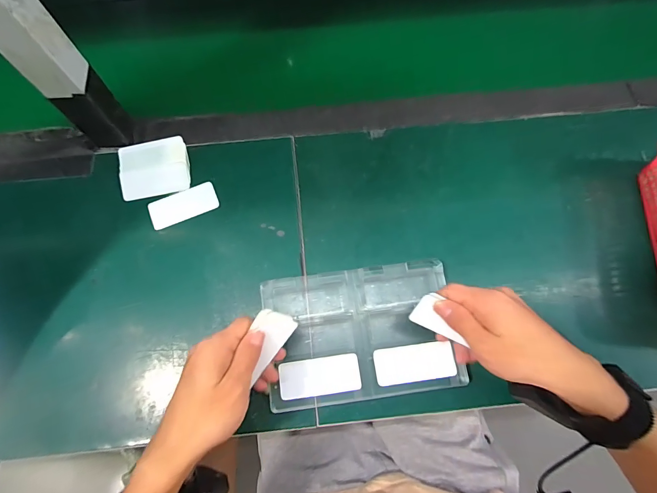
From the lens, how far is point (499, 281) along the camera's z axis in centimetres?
40.8

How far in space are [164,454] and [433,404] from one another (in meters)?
0.256

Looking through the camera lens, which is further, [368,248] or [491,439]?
[491,439]

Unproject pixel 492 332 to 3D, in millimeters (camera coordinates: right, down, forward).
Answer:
(135, 71, 287)

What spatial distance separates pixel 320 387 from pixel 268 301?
0.106m

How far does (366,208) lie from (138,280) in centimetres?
28.3

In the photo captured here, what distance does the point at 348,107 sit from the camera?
0.470 metres

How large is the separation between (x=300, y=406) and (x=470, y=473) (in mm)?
312

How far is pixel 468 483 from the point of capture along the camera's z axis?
1.616 feet

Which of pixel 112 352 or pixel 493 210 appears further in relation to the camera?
pixel 493 210

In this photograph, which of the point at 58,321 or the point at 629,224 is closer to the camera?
the point at 58,321

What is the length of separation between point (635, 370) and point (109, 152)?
2.245 feet

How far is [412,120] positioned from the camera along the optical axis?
462 millimetres

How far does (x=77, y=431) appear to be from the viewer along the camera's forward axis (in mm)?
352

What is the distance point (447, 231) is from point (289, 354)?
23.5 centimetres

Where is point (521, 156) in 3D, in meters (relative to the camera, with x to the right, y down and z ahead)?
(0.249, -0.117, 0.452)

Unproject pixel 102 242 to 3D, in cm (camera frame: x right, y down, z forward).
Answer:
(-27.4, -0.5, 41.8)

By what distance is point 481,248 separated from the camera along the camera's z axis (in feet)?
1.362

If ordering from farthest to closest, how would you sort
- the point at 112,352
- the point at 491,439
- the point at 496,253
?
the point at 491,439, the point at 496,253, the point at 112,352

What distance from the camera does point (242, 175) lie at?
446 mm

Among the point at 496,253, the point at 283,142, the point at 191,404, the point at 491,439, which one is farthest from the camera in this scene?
the point at 491,439

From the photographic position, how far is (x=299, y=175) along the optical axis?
44.4 cm

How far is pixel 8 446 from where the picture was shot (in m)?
0.343
